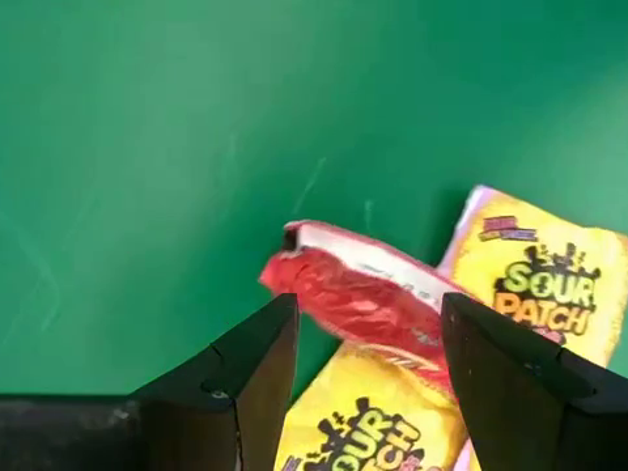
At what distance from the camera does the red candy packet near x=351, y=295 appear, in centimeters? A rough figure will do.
13cm

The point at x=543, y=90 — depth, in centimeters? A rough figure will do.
16cm

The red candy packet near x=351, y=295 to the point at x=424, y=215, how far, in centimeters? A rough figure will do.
4cm

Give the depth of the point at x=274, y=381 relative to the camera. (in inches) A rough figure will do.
3in

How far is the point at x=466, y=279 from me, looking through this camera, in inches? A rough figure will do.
6in

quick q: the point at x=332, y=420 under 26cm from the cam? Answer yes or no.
yes

